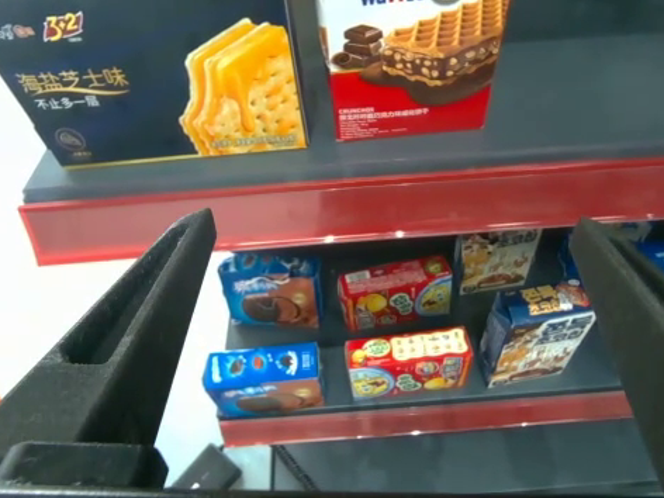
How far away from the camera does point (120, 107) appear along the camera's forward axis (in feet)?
0.891

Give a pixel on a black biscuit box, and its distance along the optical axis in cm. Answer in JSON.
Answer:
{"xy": [138, 82], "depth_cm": 26.1}

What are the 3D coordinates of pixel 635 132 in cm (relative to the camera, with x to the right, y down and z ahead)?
(19.5, -7.4, 28.7)

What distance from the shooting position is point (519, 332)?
0.493 metres

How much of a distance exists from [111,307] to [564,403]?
0.619 m

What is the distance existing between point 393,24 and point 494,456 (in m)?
0.890

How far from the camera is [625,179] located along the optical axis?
0.278m

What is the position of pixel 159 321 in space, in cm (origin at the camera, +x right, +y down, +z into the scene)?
(-3.5, 1.5, 9.8)

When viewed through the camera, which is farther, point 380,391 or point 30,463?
point 380,391

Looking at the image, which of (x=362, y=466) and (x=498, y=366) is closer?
(x=498, y=366)

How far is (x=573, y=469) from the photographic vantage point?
0.879 m

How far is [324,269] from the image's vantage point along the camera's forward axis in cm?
63.5

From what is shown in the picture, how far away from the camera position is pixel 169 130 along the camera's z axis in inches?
11.13

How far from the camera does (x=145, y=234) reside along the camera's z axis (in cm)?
29.9

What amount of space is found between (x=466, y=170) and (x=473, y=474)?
2.634 ft

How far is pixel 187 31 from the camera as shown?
0.789 feet

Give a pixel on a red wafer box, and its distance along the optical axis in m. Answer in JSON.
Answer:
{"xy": [412, 61], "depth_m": 0.258}

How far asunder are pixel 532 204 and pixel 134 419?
10.38 inches
